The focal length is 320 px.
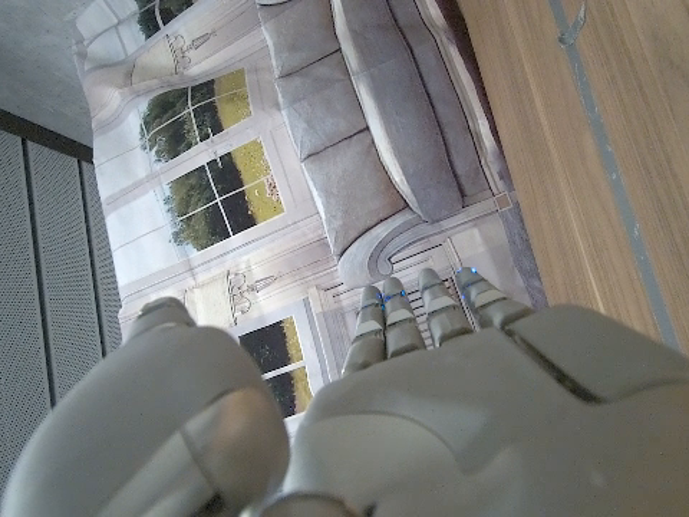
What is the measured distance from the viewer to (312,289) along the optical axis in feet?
2.02

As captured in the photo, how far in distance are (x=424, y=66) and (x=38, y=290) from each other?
56.95 inches

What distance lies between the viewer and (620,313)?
0.32 m

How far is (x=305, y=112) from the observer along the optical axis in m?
0.63

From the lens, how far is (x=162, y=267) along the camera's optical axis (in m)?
0.70

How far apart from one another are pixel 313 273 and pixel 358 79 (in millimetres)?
352

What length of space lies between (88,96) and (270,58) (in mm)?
482

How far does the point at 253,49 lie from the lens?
72.3cm

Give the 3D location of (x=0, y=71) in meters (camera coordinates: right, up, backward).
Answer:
(-1.133, 0.567, -1.117)

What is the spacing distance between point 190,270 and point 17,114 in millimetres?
1230

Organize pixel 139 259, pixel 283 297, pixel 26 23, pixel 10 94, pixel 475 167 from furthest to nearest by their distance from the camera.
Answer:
1. pixel 10 94
2. pixel 26 23
3. pixel 139 259
4. pixel 283 297
5. pixel 475 167

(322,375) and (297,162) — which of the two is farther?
(297,162)

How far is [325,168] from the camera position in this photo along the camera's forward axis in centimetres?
62.7

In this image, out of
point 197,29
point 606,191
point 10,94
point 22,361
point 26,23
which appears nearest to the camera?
point 606,191

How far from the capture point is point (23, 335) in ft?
3.65

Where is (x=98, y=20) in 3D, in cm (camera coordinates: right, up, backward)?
(-62.5, 55.5, -85.4)

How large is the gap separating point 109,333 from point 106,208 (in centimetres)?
84.1

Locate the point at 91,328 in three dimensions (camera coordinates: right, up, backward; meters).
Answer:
(-0.997, -0.254, -1.291)

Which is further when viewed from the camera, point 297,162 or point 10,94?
point 10,94

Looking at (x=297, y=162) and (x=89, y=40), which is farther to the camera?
(x=89, y=40)

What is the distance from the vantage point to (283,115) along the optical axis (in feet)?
2.11

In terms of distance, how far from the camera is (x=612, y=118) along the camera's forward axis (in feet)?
0.87

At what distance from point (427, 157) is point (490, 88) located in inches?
5.63
